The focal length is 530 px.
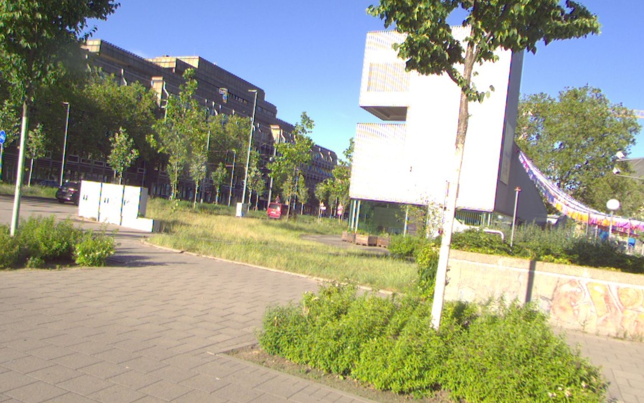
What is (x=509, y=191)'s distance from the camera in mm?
36178

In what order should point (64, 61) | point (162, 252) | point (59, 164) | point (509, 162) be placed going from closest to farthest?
1. point (64, 61)
2. point (162, 252)
3. point (509, 162)
4. point (59, 164)

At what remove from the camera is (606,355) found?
261 inches

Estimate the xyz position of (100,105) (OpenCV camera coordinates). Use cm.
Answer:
(-3066, -1279, 7231)

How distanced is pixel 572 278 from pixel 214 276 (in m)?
5.68

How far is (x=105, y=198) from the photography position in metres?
19.3

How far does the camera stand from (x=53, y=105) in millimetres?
64486

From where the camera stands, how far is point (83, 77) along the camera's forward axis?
9084mm

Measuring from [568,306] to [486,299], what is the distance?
1.20m

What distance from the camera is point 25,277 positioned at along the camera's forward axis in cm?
701

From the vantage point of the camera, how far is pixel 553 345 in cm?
449

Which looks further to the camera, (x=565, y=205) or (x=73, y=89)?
(x=565, y=205)

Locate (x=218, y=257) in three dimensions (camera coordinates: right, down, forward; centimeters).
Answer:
(-228, 118, 1149)

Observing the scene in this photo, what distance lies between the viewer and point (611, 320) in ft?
25.9

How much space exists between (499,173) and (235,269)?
2554 centimetres

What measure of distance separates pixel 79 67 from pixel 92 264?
3.25m

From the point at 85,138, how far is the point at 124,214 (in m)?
53.9

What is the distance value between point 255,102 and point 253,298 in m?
29.6

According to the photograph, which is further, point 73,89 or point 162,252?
point 162,252

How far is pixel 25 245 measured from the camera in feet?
26.2

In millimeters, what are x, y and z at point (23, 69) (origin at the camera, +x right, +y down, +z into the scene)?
(-5013, -2118, 8731)

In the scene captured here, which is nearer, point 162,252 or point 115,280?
point 115,280

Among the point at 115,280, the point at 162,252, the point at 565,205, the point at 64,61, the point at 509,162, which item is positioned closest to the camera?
the point at 115,280
